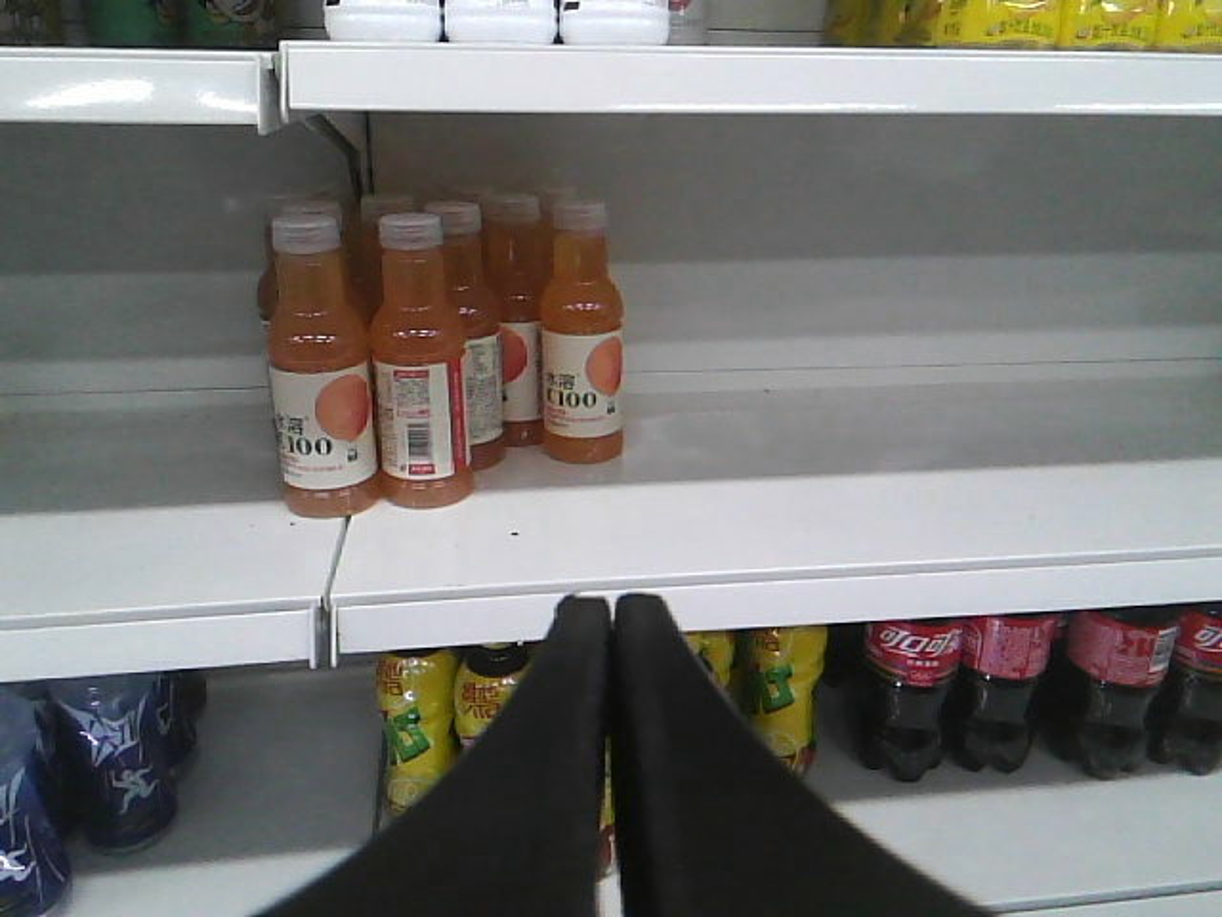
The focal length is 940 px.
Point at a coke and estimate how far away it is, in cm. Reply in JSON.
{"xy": [909, 654], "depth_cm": 78.5}
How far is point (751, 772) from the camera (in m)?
0.078
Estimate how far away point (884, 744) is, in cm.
82.5
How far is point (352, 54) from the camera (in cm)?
43.3
